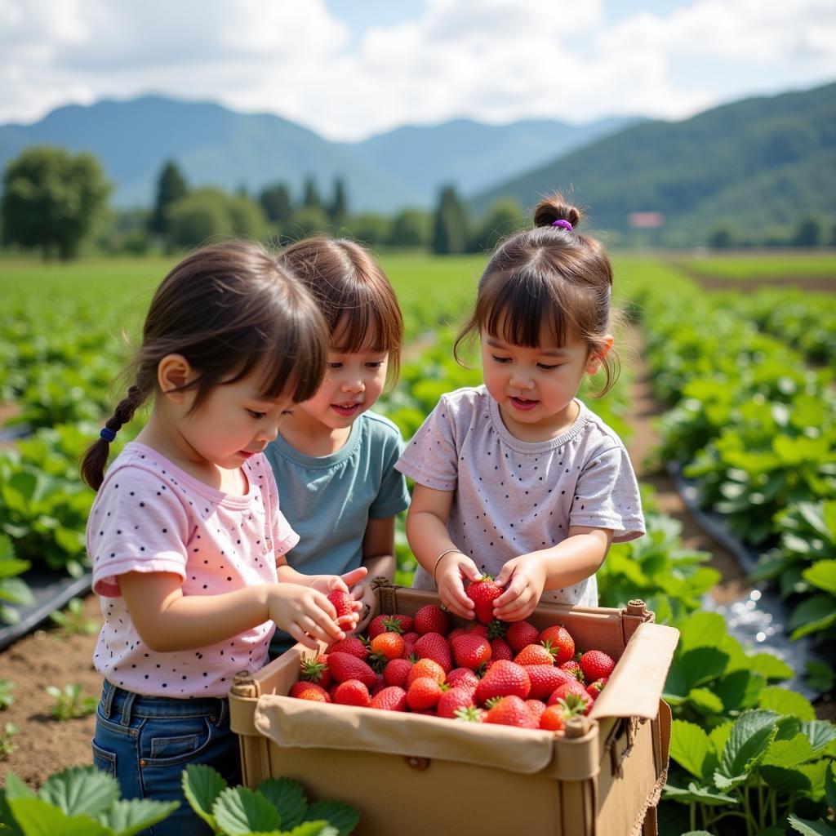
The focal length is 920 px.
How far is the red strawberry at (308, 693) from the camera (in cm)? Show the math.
Endpoints: (290, 691), (330, 698)
Real span ≈ 8.5 cm
Span in pixels = sqrt((330 - 290)^2 + (698 - 691)^2) = 41 px
Depth = focal length * real span / span in pixels = 920 * 8.5 / 41 = 190.7 cm
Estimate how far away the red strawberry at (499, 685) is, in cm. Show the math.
Endpoints: (476, 687), (530, 687)
Real span ≈ 11.2 cm
Span in pixels = 530 - 476 = 54 px
Depth = focal length * real span / span in pixels = 920 * 11.2 / 54 = 190.8 cm
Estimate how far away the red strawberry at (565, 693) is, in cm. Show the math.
Endpoints: (548, 698), (592, 701)
Real span ≈ 9.0 cm
Span in pixels = sqrt((592 - 548)^2 + (701 - 698)^2) = 44 px
Depth = focal length * real span / span in pixels = 920 * 9.0 / 44 = 188.2 cm
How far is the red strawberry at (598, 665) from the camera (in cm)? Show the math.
Endpoints: (578, 664), (614, 664)
Real span ≈ 8.0 cm
Span in pixels = 614 - 578 = 36 px
Depth = focal length * real span / span in pixels = 920 * 8.0 / 36 = 204.4 cm
